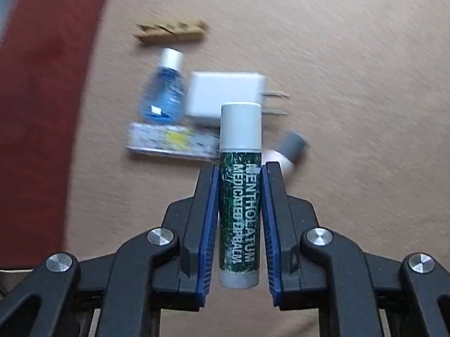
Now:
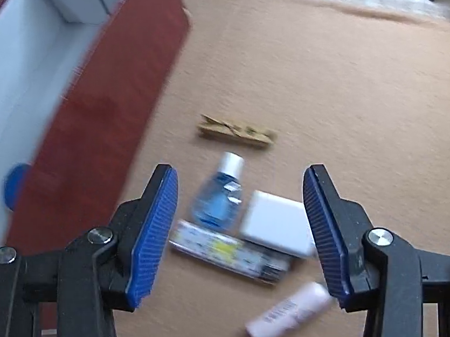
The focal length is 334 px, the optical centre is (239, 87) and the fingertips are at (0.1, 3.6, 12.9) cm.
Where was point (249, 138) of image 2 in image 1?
[183, 32]
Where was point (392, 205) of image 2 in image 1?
[333, 65]
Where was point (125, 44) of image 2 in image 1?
out of view
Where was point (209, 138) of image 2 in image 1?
[148, 44]
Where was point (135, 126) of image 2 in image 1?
[78, 50]
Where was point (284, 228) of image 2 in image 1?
[229, 99]
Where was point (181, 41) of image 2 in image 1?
out of view
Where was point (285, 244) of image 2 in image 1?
[233, 116]
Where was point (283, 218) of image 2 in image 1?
[225, 91]
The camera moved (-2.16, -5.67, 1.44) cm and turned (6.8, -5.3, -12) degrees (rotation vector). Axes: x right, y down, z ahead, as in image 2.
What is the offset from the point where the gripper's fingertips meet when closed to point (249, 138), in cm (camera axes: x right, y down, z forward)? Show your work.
Same point in image 1: (183, 32)
Lens distortion: small
Without the rotation = (183, 32) rotated by (-6.8, 5.3, 12) degrees = (223, 65)
Disparity in y = 65 - 138 = -73 px
Pixels from centre = 65 - 87 = -22 px
Depth = (focal length · move down - pixels from centre · move ahead) / disparity = (334 · (-5.67) - (-22) · 1.44) / (-73) = (-1893.78 - (-31.68)) / (-73) = -1862.1 / (-73) = 25.5 cm
Right of the camera = (x - centre x) · depth / focal length = (249 - 239) · 25.5 / 334 = 0.8 cm
Down from the camera = (y - centre y) · depth / focal length = (138 - 87) · 25.5 / 334 = 3.9 cm
Offset = (right, down, depth) - fingertips = (0.8, 3.9, 25.5) - (0.1, 3.6, 12.9) = (0.7, 0.3, 12.6) cm
If I closed now, would that point be between the fingertips? no
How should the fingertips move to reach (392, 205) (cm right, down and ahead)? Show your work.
Same point in image 1: (333, 65)
Lens distortion: too large to triangulate
Estimated depth ≈ 21.0 cm
Right of the camera ≈ 10.9 cm
Down from the camera ≈ 8.4 cm
Offset = (right, down, depth) - fingertips = (10.9, 8.4, 21.0) - (0.1, 3.6, 12.9) = (10.8, 4.8, 8.1) cm
If I closed now, would that point be between the fingertips? no
